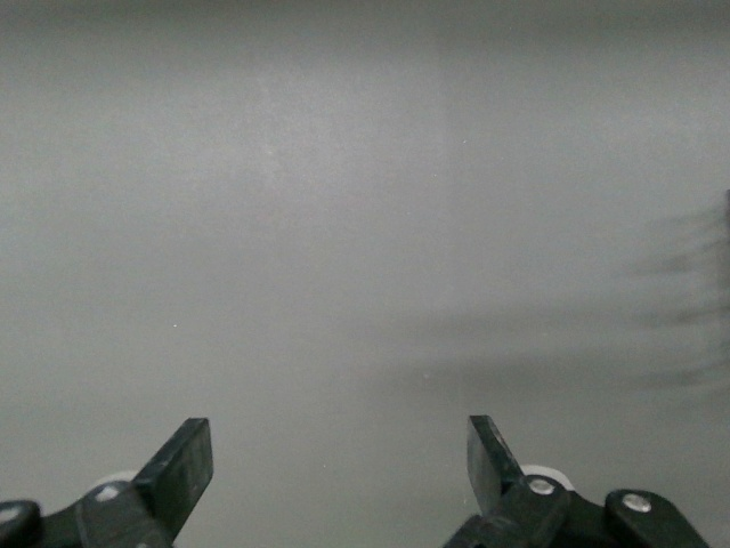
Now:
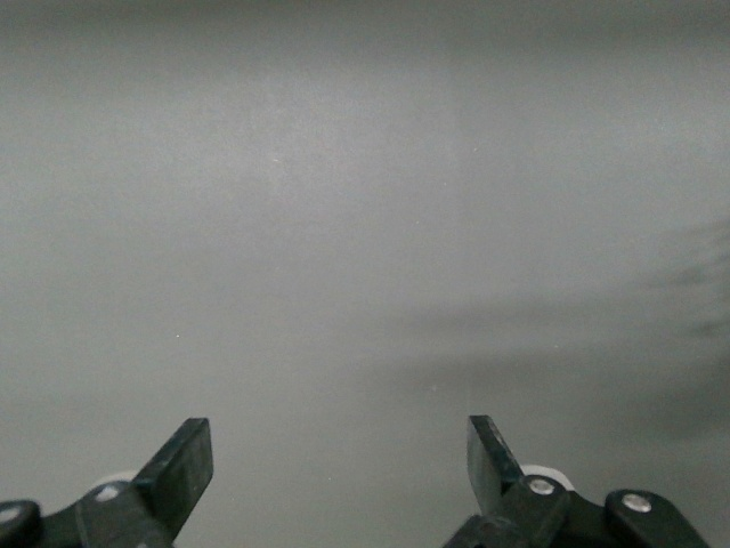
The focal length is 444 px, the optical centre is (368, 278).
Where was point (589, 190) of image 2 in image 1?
[576, 180]
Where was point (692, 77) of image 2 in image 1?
[675, 69]
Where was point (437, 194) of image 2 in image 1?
[428, 185]
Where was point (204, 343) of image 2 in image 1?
[201, 332]
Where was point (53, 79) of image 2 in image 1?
[52, 74]
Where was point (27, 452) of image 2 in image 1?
[29, 441]
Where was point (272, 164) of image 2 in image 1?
[266, 157]
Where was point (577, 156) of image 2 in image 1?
[564, 148]
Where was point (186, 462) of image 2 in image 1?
on the gripper
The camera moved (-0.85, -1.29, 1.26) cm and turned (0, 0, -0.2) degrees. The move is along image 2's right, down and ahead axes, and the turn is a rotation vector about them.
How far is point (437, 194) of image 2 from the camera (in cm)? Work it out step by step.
In image 1: (428, 185)
Lens distortion: small
Corrected for the turn = (428, 185) rotated by (0, 0, 0.2) degrees = (428, 185)
Disparity in x = 428 - 437 = -9 px, too small to triangulate
Depth ≈ 51.9 cm
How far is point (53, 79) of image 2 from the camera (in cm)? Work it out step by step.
In image 1: (52, 74)
Lens distortion: small
Corrected for the turn = (52, 74) rotated by (0, 0, 0.2) degrees = (53, 73)
Disparity in y = 73 - 79 = -6 px, too small to triangulate
Depth ≈ 51.4 cm
